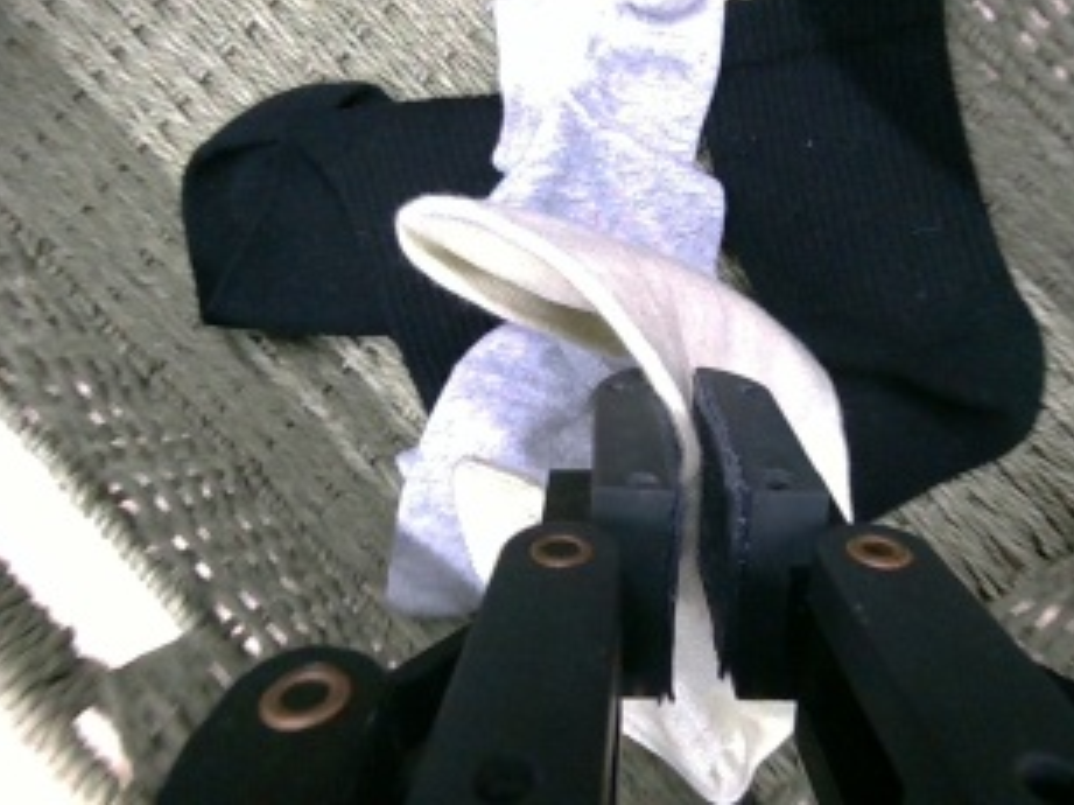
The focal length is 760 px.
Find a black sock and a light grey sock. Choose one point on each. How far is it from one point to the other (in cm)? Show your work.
Black sock: at (858, 222), depth ≈ 21.6 cm
Light grey sock: at (596, 152), depth ≈ 20.1 cm
Gap across the image ≈ 7.6 cm
Depth gap = 21.6 - 20.1 = 1.5 cm
Total distance = √(gap across the image² + depth gap²) = √(7.6² + 1.5²) = 7.7 cm
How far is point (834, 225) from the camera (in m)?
0.216
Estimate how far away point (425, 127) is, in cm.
21.8
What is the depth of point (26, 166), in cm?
24.5
